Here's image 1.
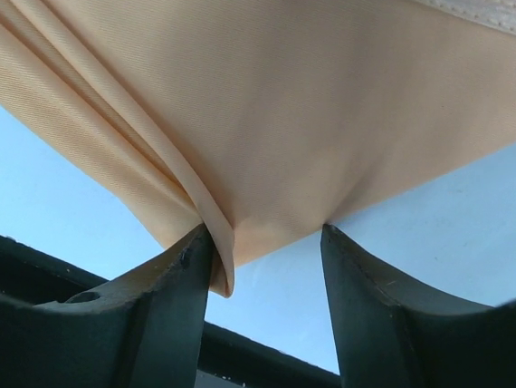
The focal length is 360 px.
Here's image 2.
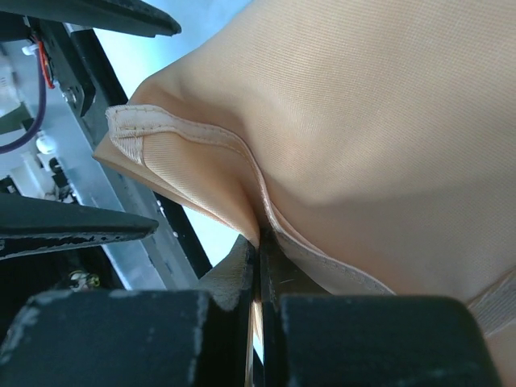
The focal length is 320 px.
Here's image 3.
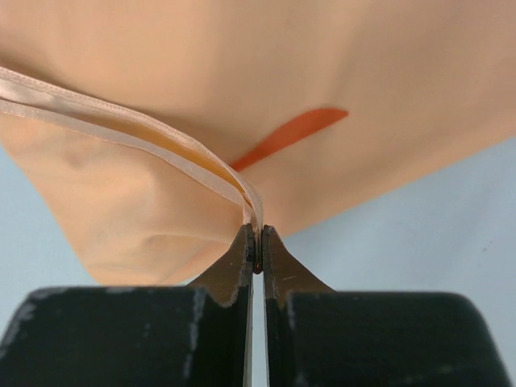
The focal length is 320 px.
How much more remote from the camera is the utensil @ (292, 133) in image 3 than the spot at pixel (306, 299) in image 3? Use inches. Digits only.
6.5
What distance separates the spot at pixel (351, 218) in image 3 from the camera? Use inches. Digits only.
8.1
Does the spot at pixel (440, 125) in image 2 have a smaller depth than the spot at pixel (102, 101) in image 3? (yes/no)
yes
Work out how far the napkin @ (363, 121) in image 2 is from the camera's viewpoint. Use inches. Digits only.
3.3
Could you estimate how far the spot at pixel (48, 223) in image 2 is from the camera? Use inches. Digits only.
3.9
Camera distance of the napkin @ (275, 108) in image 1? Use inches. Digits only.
5.0
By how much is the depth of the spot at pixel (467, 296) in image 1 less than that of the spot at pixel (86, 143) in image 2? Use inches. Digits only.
7.2
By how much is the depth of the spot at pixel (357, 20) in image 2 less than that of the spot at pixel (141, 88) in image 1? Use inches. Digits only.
2.2
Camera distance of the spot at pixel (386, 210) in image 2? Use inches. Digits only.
3.7
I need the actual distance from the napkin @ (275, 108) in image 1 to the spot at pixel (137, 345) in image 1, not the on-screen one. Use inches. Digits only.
3.5
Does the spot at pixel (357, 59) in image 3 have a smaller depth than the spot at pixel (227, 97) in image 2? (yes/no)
no
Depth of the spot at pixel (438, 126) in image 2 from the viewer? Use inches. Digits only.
2.8
